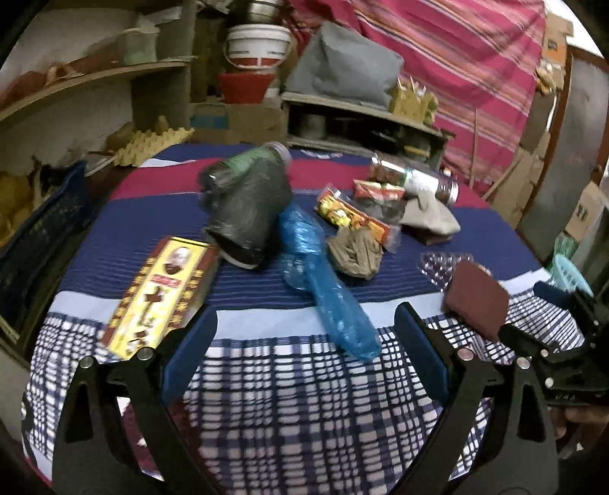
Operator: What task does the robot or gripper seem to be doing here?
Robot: Picking up or sorting items on a cloth-covered table
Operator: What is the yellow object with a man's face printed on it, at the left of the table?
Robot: It looks like a printed box or packet with a red-brown border.
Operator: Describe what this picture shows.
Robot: Black gripper jaws reach over a table covered with striped and checked cloth, where packets, bags and a yellow box lie, with cluttered shelves and a pink striped cloth behind.
Operator: Check: point (224, 78) nearer than 0.5m to camera?
Robot: No.
Operator: Say which is nearer to the lens: point (479, 105) or the spot at pixel (251, 213). Answer in a sentence.
Robot: Of the two, point (479, 105) and the spot at pixel (251, 213), the one nearest the camera is the spot at pixel (251, 213).
Operator: Work out how far the crumpled blue plastic bag at pixel (324, 286) is from the camera's viewpoint. I need it in metres. Answer in a sentence.
Robot: The camera is separated from the crumpled blue plastic bag at pixel (324, 286) by 0.153m.
Operator: Let me check the distance from point (386, 326) to the spot at pixel (251, 213). I need it in metres. Answer in a sentence.
Robot: Measured in 3D, the distance from point (386, 326) to the spot at pixel (251, 213) is 0.141m.
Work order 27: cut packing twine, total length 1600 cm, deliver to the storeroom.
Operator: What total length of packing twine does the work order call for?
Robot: 1600 cm
